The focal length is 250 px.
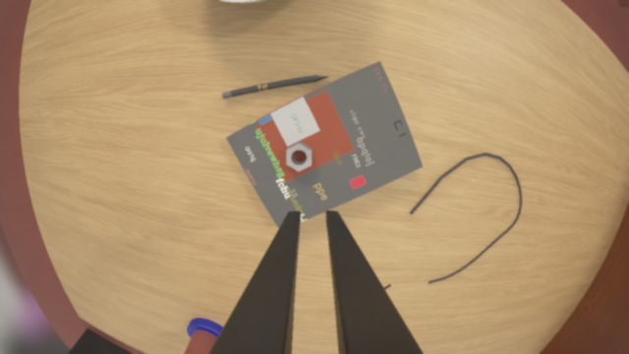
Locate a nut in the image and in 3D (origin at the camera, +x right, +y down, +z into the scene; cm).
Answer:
(294, 161), at (-2.1, -1.6, 25.8)

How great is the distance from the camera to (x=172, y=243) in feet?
1.086

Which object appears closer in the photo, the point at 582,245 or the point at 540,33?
the point at 540,33

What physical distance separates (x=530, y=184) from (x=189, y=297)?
1.985ft

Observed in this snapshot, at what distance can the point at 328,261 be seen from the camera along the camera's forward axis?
0.330m

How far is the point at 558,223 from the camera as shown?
311 mm

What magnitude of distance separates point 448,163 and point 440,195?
0.146 ft

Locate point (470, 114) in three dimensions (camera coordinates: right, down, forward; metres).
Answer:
(0.197, -0.079, 0.264)

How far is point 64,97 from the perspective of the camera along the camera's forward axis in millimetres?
259

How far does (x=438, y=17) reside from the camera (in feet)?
0.751

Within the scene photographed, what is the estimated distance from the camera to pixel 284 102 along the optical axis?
26.8 cm

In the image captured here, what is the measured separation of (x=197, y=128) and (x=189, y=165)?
0.166 feet

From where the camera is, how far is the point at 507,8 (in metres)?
0.213

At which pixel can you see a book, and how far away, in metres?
[340, 140], 0.258 metres

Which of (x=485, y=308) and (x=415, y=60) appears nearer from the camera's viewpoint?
(x=415, y=60)

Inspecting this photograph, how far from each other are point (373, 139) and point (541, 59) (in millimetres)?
314

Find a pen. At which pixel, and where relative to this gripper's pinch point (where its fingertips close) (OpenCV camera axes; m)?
(273, 86), offset (-0.044, -0.121, 0.112)

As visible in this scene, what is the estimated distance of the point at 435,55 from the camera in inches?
9.61

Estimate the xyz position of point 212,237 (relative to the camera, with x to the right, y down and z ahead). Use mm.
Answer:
(-146, 86, 324)

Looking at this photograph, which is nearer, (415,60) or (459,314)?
(415,60)
